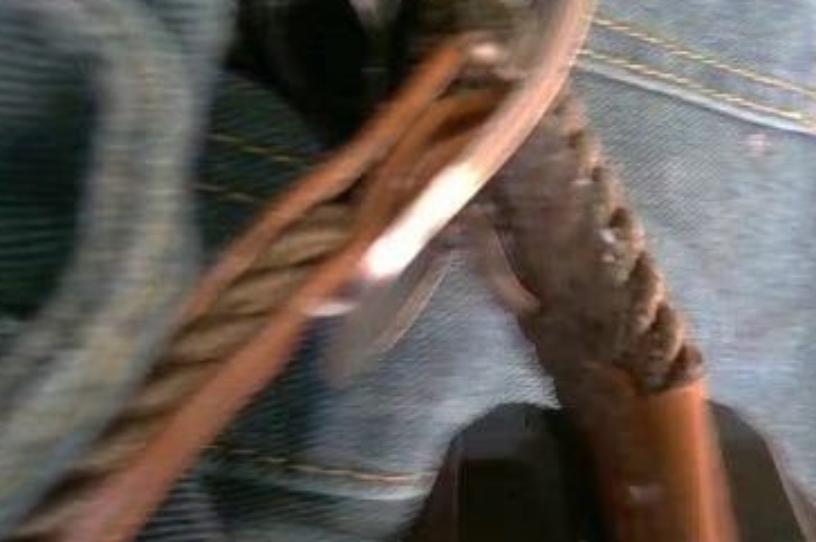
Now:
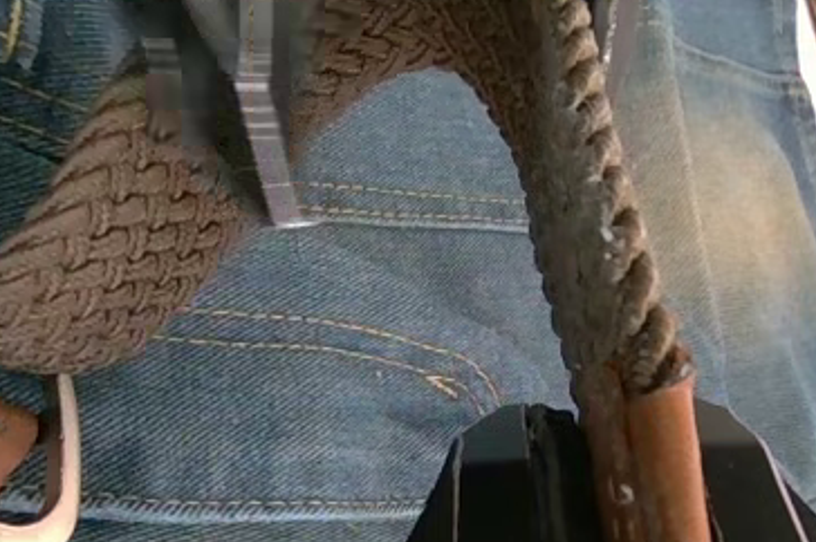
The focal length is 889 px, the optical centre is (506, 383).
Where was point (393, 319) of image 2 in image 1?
hidden
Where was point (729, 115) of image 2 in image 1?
out of view
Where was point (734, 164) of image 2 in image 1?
out of view
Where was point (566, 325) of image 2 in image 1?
on the gripper
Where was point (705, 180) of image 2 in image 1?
out of view
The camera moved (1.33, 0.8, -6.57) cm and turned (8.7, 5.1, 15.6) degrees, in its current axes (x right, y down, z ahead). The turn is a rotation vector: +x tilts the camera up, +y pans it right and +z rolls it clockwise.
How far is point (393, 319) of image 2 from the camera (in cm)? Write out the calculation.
Match in image 1: hidden, so can't triangulate
Depth by eye: about 20.8 cm
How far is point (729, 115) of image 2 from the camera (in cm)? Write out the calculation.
Match in image 1: out of view, so can't triangulate
Depth by eye: about 39.4 cm
